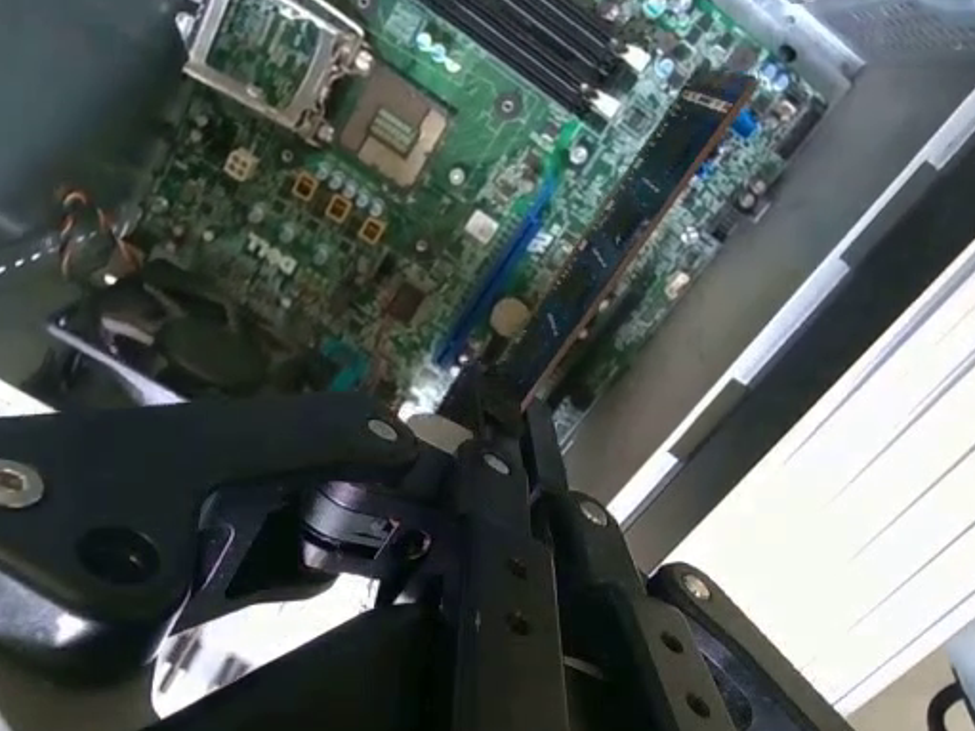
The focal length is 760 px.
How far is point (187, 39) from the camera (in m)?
0.310
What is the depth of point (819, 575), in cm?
46.8
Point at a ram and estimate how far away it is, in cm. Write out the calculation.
Pixel: (634, 207)
Edge pixels: (514, 383), (729, 72)
Apparent size = √((729 − 514)² + (383 − 72)²) = 378 px
Real size ≈ 7.4 cm
Depth = focal length × real size / apparent size = 760 × 7.4 / 378 = 14.9 cm
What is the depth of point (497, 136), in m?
0.346
